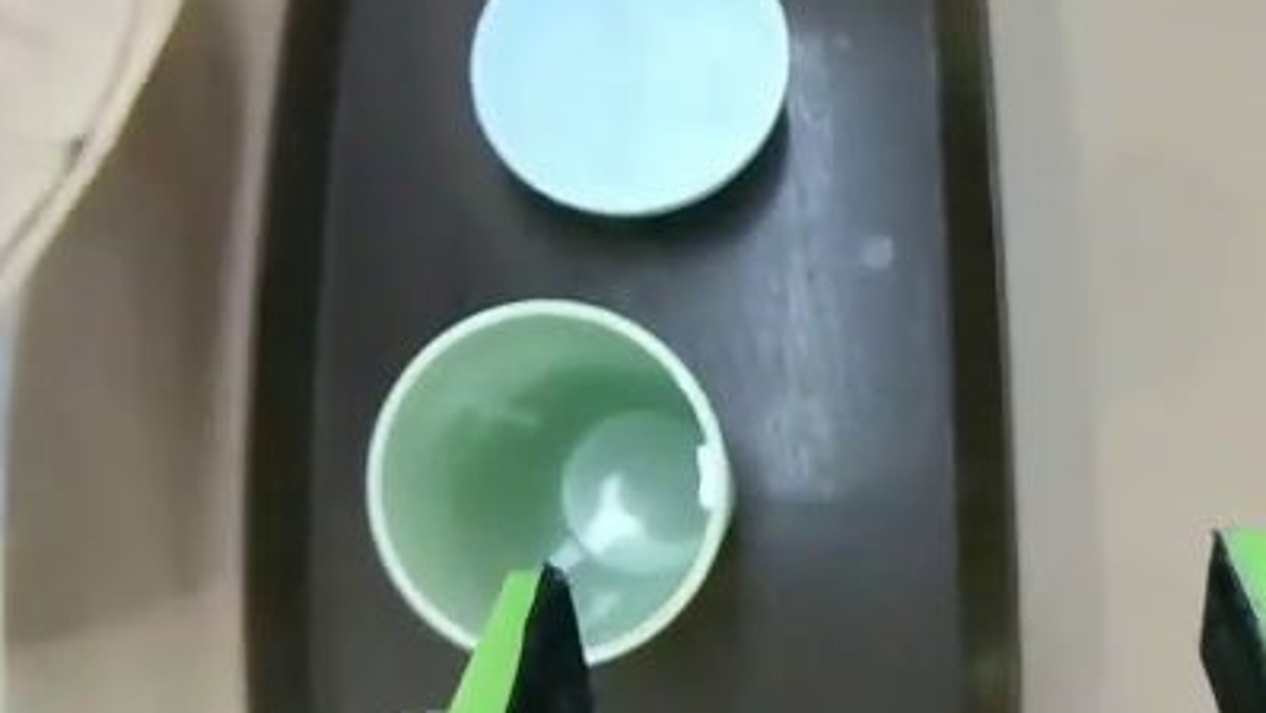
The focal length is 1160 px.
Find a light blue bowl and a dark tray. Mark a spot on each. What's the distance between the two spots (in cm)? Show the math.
Light blue bowl: pixel (628, 55), depth ~ 40.6 cm
Dark tray: pixel (841, 676), depth ~ 40.1 cm
Offset across the image ~ 23.8 cm
Depth offset = 40.6 - 40.1 = 0.5 cm
Distance = sqrt(offset across the image**2 + depth offset**2) = sqrt(23.8**2 + 0.5**2) = 23.8 cm
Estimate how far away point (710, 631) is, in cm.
40.5
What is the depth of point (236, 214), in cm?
45.2
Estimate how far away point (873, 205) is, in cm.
44.6
